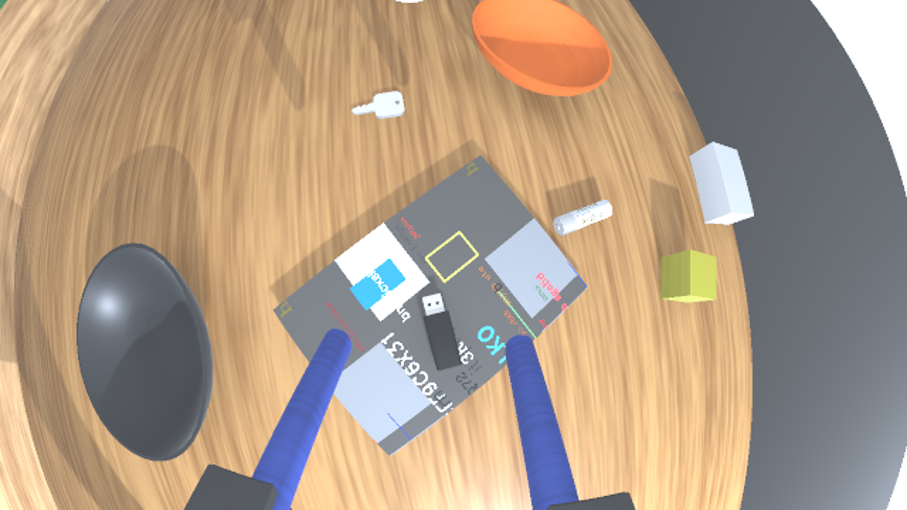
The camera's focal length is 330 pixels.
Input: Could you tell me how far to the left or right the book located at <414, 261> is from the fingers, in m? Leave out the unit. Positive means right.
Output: -0.016
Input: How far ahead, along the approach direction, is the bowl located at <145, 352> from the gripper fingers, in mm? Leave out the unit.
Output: 27
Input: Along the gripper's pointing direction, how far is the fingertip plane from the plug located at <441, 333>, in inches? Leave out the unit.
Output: 2.5
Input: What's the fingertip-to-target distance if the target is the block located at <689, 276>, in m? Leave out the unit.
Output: 0.215
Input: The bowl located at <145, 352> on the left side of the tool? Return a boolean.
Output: True
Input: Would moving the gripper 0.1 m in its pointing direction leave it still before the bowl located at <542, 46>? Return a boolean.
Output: True
